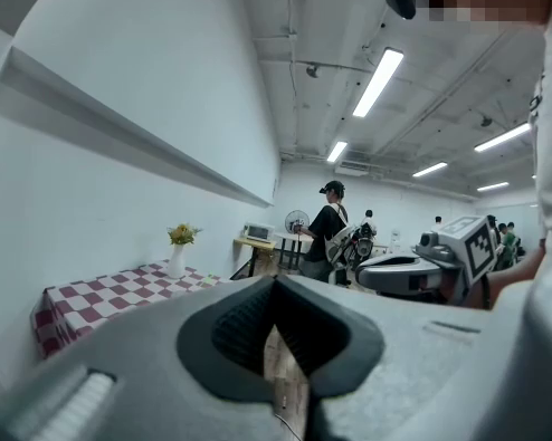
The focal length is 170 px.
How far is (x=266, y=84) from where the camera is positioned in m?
2.03

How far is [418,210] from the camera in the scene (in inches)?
185.79

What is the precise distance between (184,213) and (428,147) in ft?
17.80

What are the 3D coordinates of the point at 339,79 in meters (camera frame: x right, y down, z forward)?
(0.948, -2.044, 1.884)

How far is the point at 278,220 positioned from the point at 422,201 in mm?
4991

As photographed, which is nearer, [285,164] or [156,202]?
[156,202]

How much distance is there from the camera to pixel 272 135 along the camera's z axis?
3.14 metres

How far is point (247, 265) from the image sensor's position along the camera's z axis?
11.679ft

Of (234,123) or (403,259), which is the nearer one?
(403,259)

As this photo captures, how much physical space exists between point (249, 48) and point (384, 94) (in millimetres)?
2223

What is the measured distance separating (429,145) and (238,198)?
476.5cm

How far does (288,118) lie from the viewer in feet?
9.64

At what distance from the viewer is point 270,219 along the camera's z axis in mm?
5098

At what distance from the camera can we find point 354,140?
3.66 m

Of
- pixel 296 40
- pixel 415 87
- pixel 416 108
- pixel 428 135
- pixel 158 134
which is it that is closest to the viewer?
pixel 158 134

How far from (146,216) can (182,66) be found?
2.878 ft

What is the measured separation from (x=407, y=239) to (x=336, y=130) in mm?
4232

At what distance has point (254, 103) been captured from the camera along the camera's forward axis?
5.863ft

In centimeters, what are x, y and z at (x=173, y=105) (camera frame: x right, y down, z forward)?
(-53.4, -57.9, 66.7)

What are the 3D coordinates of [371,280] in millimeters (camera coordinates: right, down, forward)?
(114, 75, 186)

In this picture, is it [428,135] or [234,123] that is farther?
[428,135]

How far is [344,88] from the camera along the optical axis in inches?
80.54

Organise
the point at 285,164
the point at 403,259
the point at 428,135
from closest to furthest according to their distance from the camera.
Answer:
1. the point at 403,259
2. the point at 428,135
3. the point at 285,164
